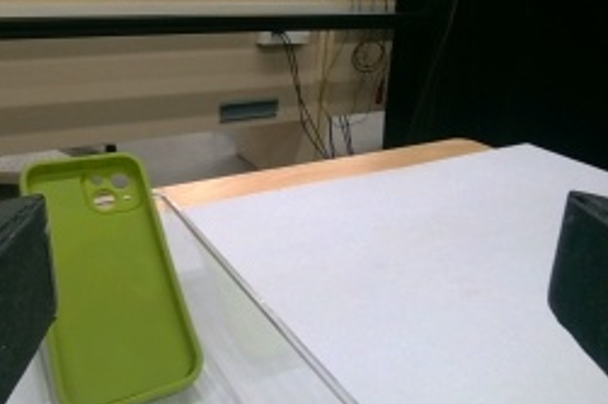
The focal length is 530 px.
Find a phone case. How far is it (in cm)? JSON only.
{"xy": [124, 351], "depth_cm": 28.0}
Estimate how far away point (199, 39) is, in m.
1.537
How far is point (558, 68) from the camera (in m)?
1.373
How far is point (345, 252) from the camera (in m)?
0.431
